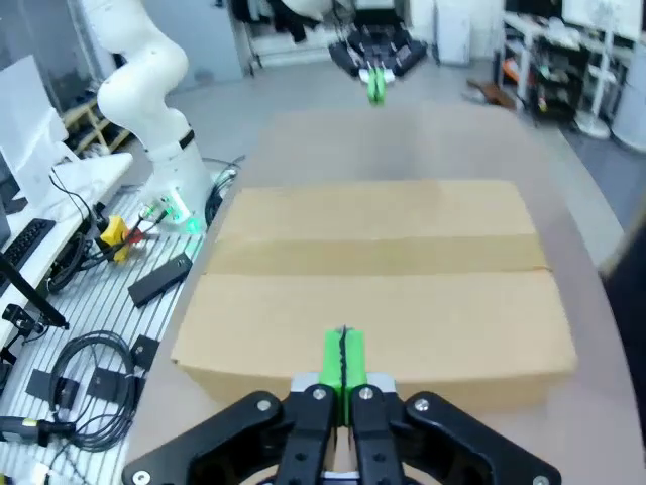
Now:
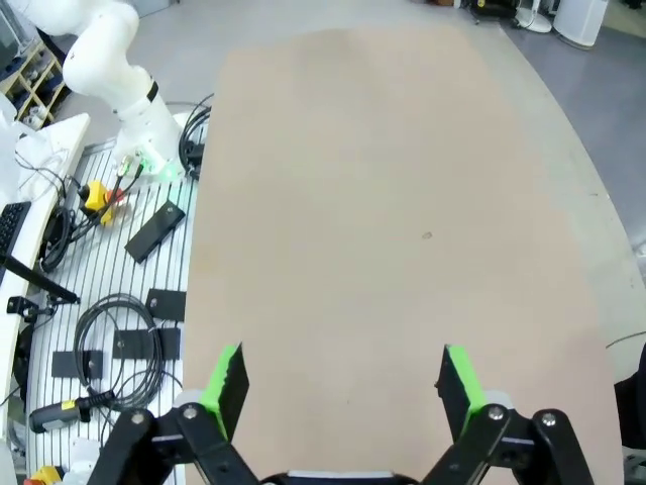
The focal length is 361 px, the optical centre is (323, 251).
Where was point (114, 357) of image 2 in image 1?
[88, 392]
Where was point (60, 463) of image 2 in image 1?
[10, 474]
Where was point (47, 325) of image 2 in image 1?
[37, 343]
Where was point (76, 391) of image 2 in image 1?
[43, 413]
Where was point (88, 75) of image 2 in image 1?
[123, 104]
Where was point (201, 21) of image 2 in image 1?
[269, 96]
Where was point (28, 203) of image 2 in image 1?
[53, 222]
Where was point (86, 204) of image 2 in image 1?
[101, 236]
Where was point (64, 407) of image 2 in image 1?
[25, 423]
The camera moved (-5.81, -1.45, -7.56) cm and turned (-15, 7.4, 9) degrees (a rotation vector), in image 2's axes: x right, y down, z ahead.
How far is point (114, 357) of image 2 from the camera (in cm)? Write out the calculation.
Match in image 1: (88, 392)
Lens distortion: too large to triangulate
Estimated depth: about 60.3 cm
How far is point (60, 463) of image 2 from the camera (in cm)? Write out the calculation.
Match in image 1: (10, 474)
Lens distortion: too large to triangulate
Estimated depth: about 50.7 cm
